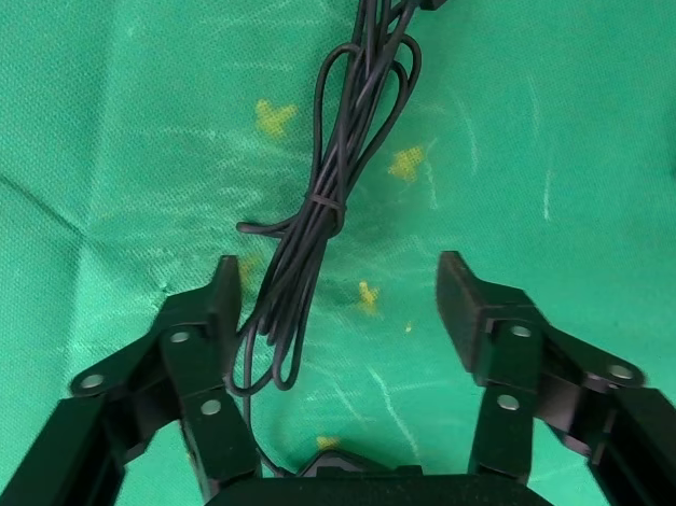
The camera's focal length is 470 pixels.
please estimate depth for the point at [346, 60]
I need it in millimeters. Roughly 169 mm.
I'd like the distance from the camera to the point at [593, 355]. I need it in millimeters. Roughly 108 mm.
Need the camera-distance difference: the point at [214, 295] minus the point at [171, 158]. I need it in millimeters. Roughly -40 mm.
